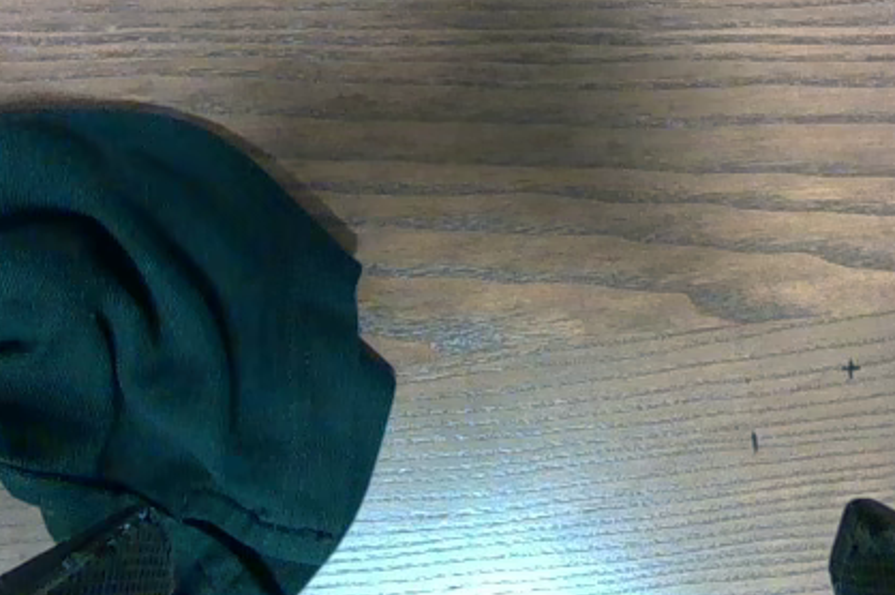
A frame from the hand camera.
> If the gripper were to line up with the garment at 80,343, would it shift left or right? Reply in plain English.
To line up with the garment at 80,343, the gripper must shift left.
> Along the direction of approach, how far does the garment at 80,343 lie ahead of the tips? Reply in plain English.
The gripper's remaining advance to be level with the garment at 80,343 is 8.0 cm.
